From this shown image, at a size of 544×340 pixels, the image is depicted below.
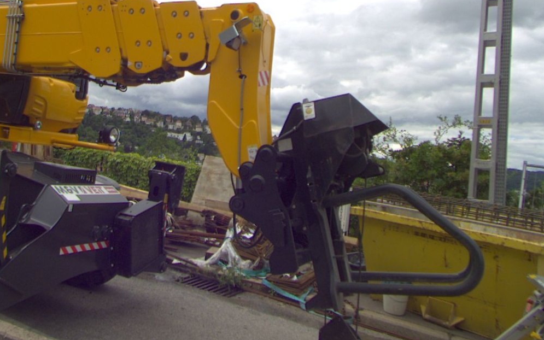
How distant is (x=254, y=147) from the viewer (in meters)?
3.66

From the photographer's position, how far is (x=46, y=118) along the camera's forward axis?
5.07 m

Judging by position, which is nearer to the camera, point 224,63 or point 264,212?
point 264,212

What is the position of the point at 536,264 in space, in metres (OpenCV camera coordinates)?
(2.26, 0.78, 5.23)

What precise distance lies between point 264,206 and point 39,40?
8.17 feet

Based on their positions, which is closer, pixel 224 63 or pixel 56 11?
pixel 224 63

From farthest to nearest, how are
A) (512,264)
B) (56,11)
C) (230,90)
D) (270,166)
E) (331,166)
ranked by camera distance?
(512,264) → (56,11) → (230,90) → (331,166) → (270,166)

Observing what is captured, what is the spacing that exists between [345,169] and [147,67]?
5.26 ft

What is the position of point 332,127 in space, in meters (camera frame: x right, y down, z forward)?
(0.35, -0.25, 3.34)

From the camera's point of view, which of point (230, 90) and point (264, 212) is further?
point (230, 90)

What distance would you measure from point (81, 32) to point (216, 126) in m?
1.39

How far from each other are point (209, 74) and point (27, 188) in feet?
5.51

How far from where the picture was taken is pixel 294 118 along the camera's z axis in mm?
3479

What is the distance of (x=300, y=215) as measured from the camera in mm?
3519

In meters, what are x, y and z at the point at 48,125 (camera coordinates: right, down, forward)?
(-2.27, -0.43, 5.24)

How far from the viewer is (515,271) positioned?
17.6 ft

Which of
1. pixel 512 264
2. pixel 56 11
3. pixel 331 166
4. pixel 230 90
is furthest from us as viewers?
pixel 512 264

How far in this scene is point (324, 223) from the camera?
136 inches

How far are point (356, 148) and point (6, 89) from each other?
136 inches

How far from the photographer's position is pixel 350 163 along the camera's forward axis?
3.46 meters

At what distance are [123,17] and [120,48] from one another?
0.24 m

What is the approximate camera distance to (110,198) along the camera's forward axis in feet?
14.4

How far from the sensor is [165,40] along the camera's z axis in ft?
12.8
